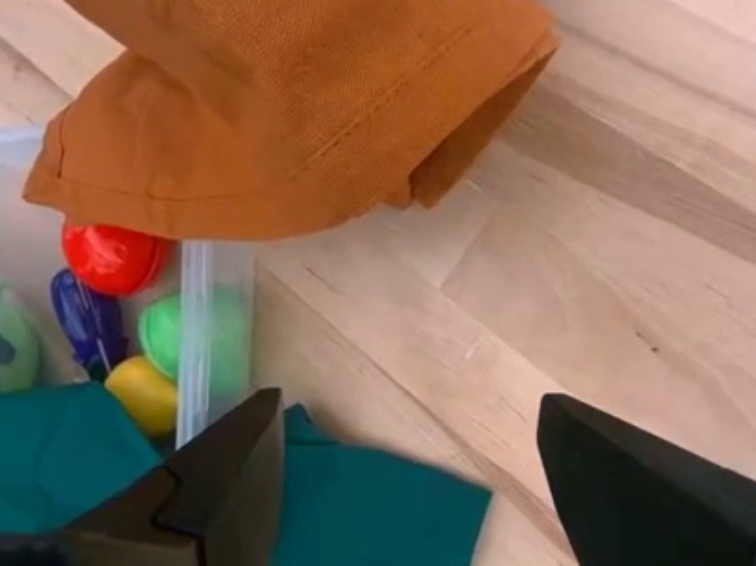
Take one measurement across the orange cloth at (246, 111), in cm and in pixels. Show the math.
Actual size ≈ 19.3 cm
Endpoints: (63, 111), (510, 111)
Size in pixels = 510 - 63 = 447 px
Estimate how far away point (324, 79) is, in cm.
10.5
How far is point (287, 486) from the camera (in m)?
0.29
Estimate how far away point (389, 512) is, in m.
0.28
